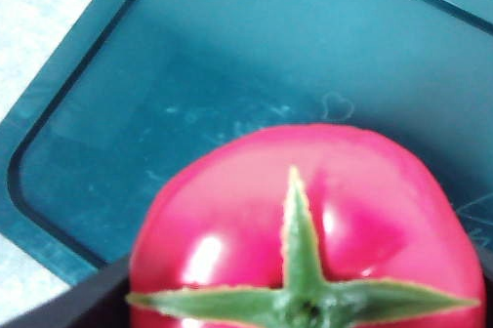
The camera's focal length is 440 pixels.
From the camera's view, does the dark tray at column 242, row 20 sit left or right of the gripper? left
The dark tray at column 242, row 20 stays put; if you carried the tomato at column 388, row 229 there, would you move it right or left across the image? left
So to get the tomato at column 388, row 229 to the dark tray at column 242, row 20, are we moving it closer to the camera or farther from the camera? farther
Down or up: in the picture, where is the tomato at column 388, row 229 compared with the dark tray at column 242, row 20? down
